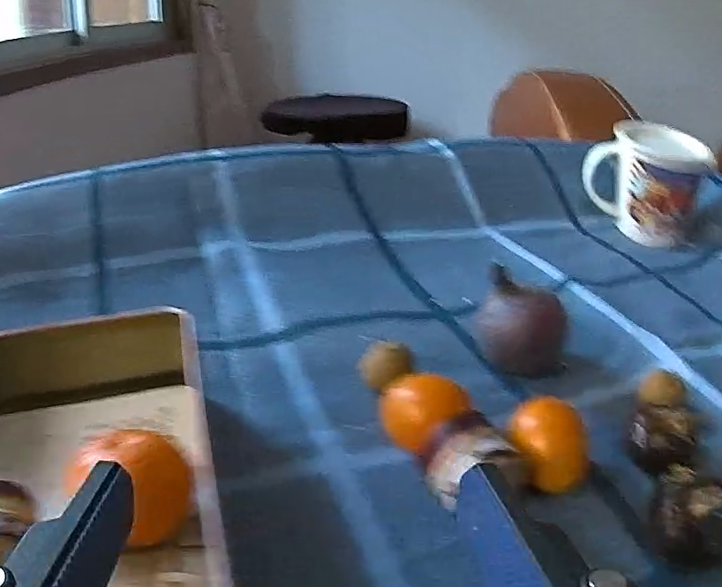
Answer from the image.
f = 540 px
Going by depth from the camera, is the spot at (208, 236) the nearer one relative to the spot at (83, 421)?
Answer:
No.
Guess how far the spot at (418, 75) is from the lens. No need to be exact.
Answer:
Around 2414 mm.
How do the spot at (68, 156) and the spot at (29, 414) compare, which is closer to the camera?
Answer:
The spot at (29, 414).
